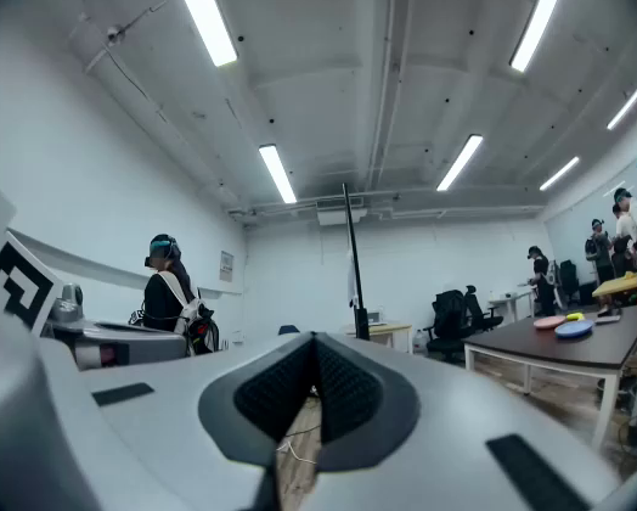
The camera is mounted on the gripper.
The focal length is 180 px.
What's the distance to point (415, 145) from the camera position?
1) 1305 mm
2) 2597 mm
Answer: 2
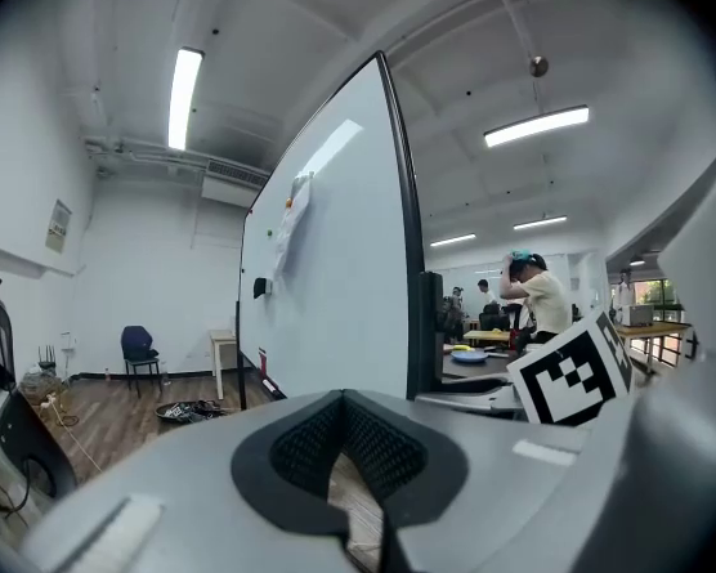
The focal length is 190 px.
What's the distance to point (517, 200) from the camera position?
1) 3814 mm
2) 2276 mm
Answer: 1
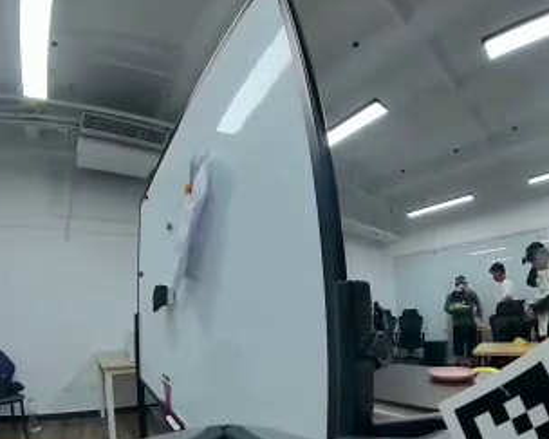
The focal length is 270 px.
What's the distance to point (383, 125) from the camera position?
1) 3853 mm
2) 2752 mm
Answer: 1
